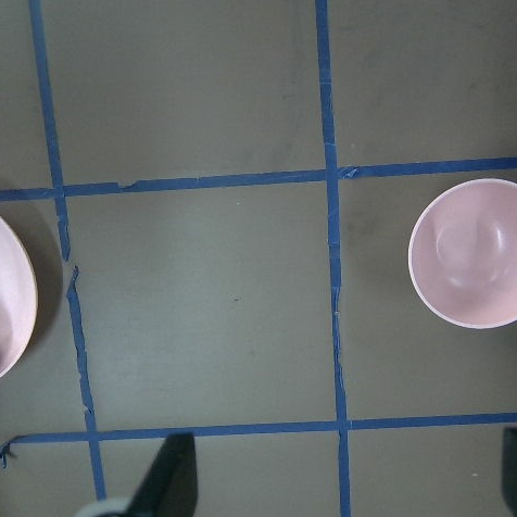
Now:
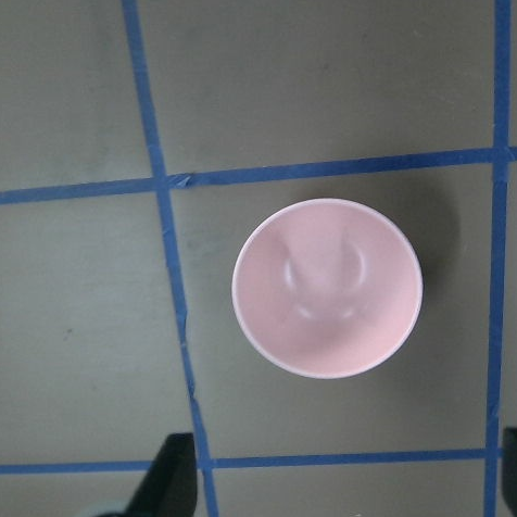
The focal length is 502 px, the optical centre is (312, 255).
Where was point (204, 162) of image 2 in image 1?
[370, 157]
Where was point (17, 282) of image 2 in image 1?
[198, 257]
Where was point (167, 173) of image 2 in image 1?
[338, 165]
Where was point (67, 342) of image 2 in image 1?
[233, 311]
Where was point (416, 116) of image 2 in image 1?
out of view
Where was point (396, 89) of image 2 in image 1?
out of view
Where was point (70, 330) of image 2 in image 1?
[237, 300]
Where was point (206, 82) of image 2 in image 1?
[378, 94]
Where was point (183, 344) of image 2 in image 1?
[333, 313]
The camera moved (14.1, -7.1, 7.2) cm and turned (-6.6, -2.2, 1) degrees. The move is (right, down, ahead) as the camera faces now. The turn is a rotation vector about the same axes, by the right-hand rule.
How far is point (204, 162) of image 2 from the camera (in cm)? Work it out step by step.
Same point in image 1: (370, 157)
Lens distortion: small
With the camera's turn undone = (370, 157) rotated by (6.6, 2.2, -1) degrees = (389, 93)
Disparity in x = 389 - 204 = 185 px
Pixels from centre = 389 - 312 = 77 px
Depth = (focal length · move right - pixels from centre · move ahead) / disparity = (502 · 14.1 - 77 · 7.2) / 185 = (7078.2 - 554.4) / 185 = 6523.8 / 185 = 35.3 cm
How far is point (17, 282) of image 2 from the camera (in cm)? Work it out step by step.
Same point in image 1: (198, 257)
Lens distortion: small
With the camera's turn undone = (198, 257) rotated by (6.6, 2.2, -1) degrees = (217, 201)
Disparity in x = 217 - 17 = 200 px
Pixels from centre = 217 - 312 = -95 px
Depth = (focal length · move right - pixels from centre · move ahead) / disparity = (502 · 14.1 - (-95) · 7.2) / 200 = (7078.2 - (-684)) / 200 = 7762.2 / 200 = 38.8 cm
